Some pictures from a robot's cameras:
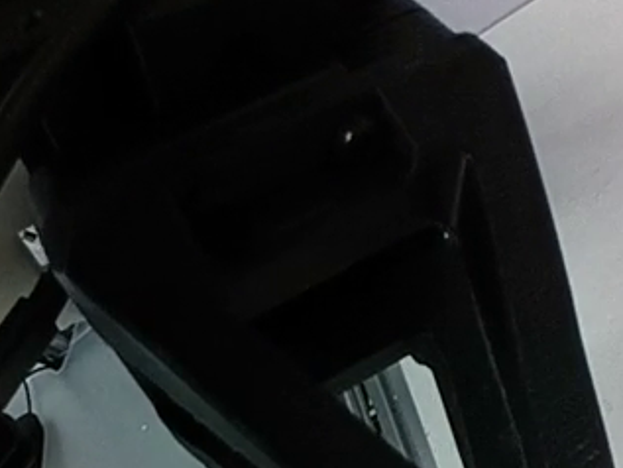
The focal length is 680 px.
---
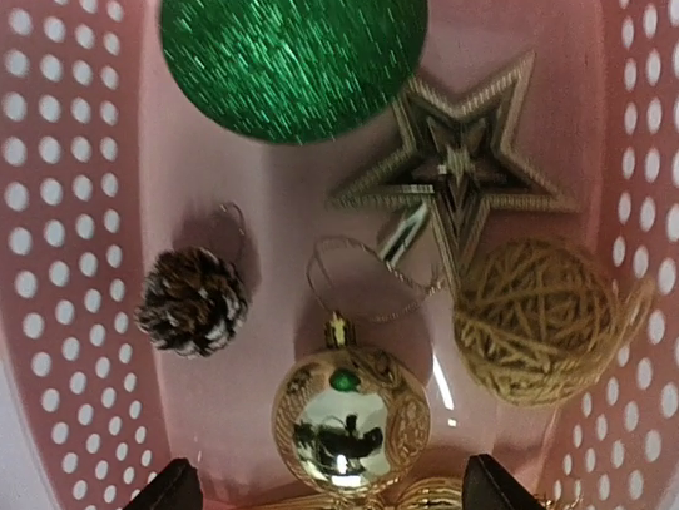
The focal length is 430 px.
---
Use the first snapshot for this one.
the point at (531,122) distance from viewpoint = 484 millimetres.
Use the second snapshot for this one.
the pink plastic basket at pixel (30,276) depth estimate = 122 millimetres.
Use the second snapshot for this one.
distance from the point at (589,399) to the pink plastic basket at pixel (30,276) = 206 millimetres.
